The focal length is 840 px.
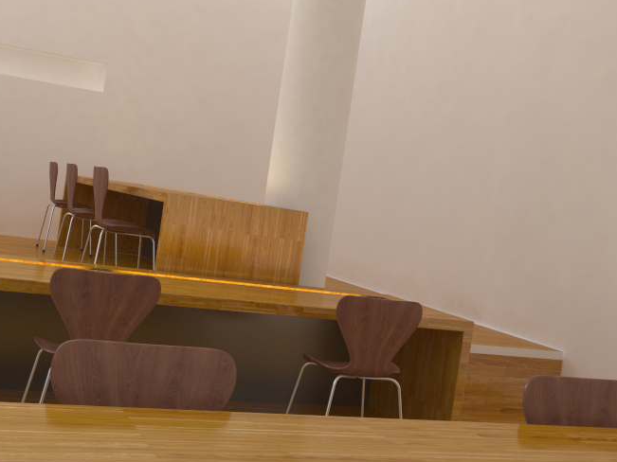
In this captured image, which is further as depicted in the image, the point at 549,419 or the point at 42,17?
the point at 42,17

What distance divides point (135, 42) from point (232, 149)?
4.45 ft

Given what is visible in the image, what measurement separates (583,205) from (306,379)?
6.60ft

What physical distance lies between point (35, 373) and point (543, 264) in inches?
124

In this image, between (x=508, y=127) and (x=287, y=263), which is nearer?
(x=287, y=263)

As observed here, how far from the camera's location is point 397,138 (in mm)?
7095

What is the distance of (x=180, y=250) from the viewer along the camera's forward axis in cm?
408

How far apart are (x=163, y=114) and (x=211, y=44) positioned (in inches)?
31.8

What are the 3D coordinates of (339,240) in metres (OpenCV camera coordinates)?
(0.28, 0.09, 7.81)

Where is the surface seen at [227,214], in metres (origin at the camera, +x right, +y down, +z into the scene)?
(-0.40, -0.08, 4.16)

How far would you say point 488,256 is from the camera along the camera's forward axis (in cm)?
585

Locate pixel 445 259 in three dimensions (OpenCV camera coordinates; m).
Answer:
(1.00, 0.21, 6.29)

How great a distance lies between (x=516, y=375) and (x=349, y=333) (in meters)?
1.98

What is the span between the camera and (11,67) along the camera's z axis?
23.8 ft

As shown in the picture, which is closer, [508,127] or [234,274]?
[234,274]

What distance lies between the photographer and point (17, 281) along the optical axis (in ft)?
9.89

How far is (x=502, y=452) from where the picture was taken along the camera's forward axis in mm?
1684

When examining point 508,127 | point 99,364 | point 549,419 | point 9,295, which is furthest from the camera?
point 508,127

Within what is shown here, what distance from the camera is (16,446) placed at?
4.10ft

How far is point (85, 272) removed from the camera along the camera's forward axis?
2826mm

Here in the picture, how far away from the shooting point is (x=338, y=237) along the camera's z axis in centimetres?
784

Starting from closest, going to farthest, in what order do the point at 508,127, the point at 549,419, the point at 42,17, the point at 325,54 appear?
the point at 549,419, the point at 325,54, the point at 508,127, the point at 42,17

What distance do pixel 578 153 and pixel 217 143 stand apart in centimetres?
371
